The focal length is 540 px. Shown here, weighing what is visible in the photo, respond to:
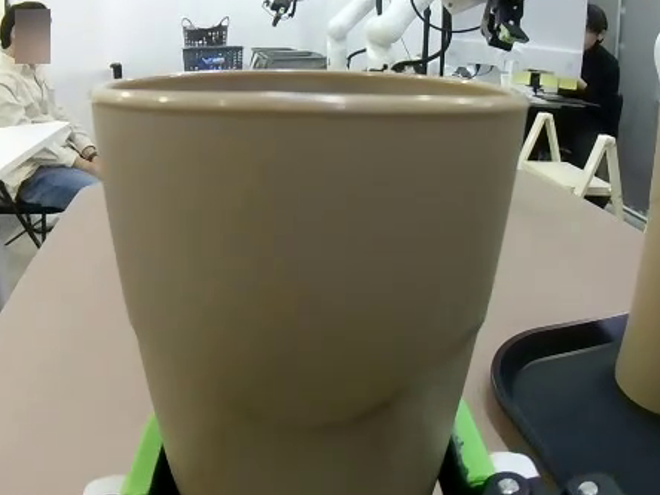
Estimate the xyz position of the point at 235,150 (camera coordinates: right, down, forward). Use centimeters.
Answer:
(-1.0, -1.0, 5.7)

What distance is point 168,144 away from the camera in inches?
2.34

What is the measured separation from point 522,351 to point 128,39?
9.905 ft

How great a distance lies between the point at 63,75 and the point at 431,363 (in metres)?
3.230

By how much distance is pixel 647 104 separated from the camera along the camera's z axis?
2994 millimetres

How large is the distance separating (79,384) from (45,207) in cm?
203.7

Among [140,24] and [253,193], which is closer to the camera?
[253,193]

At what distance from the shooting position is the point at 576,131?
2.196 m

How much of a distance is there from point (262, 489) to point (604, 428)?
222 mm

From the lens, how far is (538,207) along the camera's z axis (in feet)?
1.919

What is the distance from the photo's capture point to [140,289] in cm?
7.5

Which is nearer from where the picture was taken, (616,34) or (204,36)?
(204,36)

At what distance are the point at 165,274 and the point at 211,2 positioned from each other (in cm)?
311.1

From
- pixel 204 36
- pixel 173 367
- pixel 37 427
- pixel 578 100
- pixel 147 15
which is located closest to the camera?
pixel 173 367

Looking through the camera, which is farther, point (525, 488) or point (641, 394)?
point (641, 394)

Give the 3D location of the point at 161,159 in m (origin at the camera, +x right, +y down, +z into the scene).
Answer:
(-0.020, -0.010, 0.061)

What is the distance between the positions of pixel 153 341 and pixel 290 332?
25mm

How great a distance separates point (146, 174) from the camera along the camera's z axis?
0.208ft

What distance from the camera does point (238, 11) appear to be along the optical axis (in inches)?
111.25

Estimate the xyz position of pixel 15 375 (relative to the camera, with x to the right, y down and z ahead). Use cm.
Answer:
(-17.9, 7.4, 26.7)

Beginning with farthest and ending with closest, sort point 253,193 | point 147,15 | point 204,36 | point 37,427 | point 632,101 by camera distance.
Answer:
point 632,101 > point 147,15 > point 204,36 > point 37,427 > point 253,193

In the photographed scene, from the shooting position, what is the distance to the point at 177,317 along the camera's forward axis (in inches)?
2.85

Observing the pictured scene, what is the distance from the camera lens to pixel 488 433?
24.6cm
